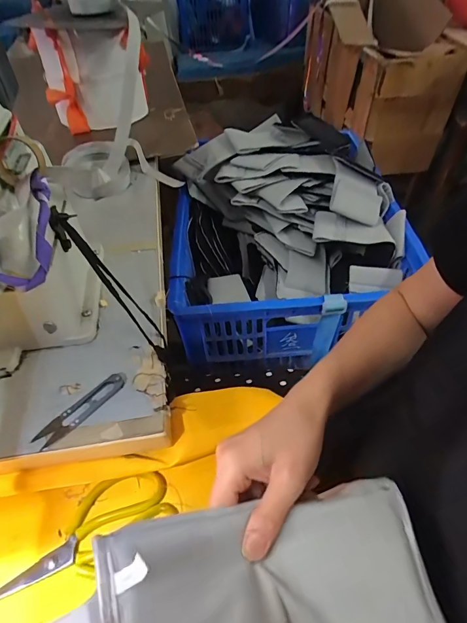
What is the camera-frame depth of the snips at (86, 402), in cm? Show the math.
Edges: (32, 443), (120, 373)
Physical span across the view ≈ 11.9 cm
Span in pixels = √((120 - 32)² + (443 - 373)²) = 112 px
Focal length ≈ 370 px
Distance from the camera = focal length · physical span / span in pixels = 370 · 11.9 / 112 = 39.3 cm
